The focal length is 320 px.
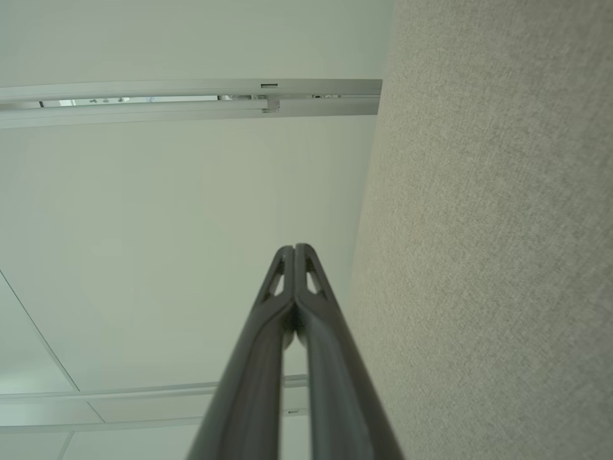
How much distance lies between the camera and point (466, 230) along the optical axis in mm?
195

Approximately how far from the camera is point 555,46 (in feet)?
0.428

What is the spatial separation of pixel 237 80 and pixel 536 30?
574 mm

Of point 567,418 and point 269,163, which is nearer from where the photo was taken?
point 567,418

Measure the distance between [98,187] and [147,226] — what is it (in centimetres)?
13.3

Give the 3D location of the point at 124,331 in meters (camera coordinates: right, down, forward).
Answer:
(-0.519, 0.292, 0.860)

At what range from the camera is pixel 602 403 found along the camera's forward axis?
12.2 cm

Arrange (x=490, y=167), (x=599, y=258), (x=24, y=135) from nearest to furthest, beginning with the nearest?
(x=599, y=258) → (x=490, y=167) → (x=24, y=135)

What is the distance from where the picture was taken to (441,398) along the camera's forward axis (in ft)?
0.767

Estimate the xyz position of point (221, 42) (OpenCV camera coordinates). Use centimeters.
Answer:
(-16.0, -35.7, 58.2)

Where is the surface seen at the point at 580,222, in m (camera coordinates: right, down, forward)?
(0.107, -0.003, 0.127)

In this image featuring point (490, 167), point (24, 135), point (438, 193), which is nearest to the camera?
point (490, 167)

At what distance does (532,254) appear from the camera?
0.488 feet

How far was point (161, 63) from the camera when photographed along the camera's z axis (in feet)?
1.929

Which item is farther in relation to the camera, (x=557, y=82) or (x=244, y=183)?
(x=244, y=183)

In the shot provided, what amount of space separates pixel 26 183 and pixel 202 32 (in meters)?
0.493

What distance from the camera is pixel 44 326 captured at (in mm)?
814

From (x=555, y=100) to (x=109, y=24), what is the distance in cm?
70.0

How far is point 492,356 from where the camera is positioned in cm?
17.8

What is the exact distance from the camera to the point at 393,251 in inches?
12.28

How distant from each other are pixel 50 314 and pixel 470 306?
1010 mm

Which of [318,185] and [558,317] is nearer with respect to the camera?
[558,317]

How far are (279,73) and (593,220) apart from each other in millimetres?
611
